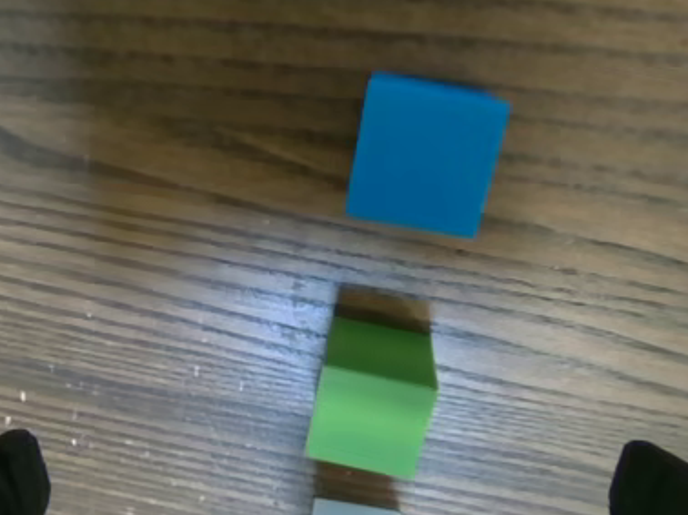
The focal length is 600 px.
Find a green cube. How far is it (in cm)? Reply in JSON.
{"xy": [377, 375], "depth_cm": 13.0}
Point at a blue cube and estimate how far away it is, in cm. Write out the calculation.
Location: (430, 124)
Edge pixels: (413, 228), (441, 84)
Size in pixels = √((441 − 413)² + (228 − 84)²) = 147 px
Physical size ≈ 2.7 cm
Depth = focal length × physical size ÷ size in pixels = 600 × 2.7 ÷ 147 = 11.0 cm
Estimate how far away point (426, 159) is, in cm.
11.1
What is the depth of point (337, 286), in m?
0.151
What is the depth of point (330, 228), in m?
0.145
